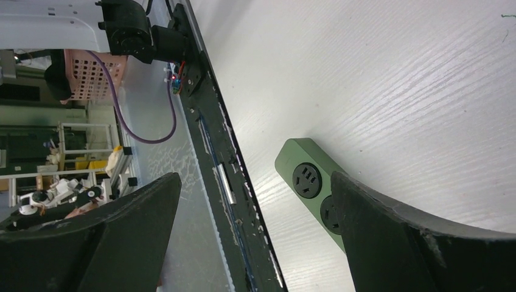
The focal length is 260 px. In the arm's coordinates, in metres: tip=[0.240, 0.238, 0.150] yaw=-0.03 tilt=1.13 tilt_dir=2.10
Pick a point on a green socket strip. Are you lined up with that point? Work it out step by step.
Green socket strip: at (305, 165)
Where the gripper would land, going straight down: (371, 163)
Offset right in the picture ≈ -0.053 m
Offset up in the picture ≈ -0.004 m
Picture right, in the arm's axes = (cos(yaw), sin(yaw)) = (cos(-0.03), sin(-0.03)) = (1.000, -0.030)
Picture up, in the arm's axes = (-sin(yaw), cos(yaw)) = (0.030, 1.000)
Move = offset right · picture right + offset up · picture up = -0.053 · (1.000, -0.030) + (-0.004) · (0.030, 1.000) = (-0.053, -0.002) m
Goal = tip + move = (0.240, 0.238) + (-0.053, -0.002) = (0.187, 0.236) m
Length of the move = √((-0.053)² + (-0.002)²) = 0.053 m
Lined up (within 0.02 m)? 0.053 ≥ 0.02, so no
